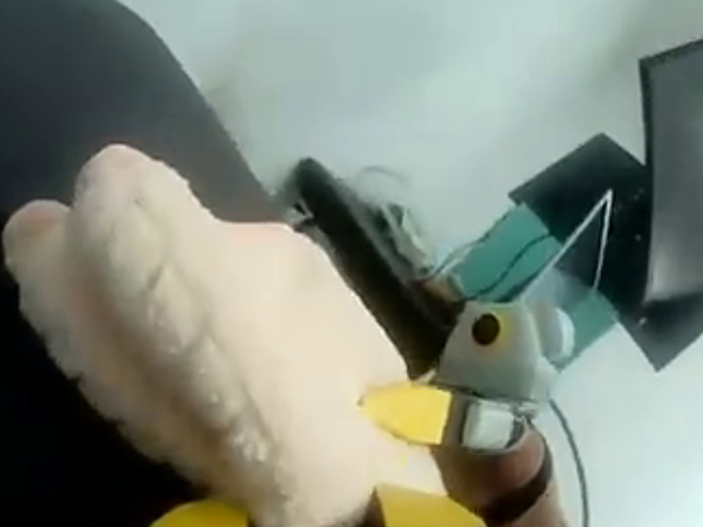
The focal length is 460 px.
<question>how much further is the surface at column 379, row 277 than the surface at column 564, row 231 from the cam</question>
<answer>About 29.1 centimetres.</answer>
<question>If I'm looking through this camera, how far away is the surface at column 375, row 62?</question>
<answer>About 104.9 centimetres.</answer>
<question>Say the depth of the surface at column 584, row 210.</question>
<answer>About 98.2 centimetres.</answer>
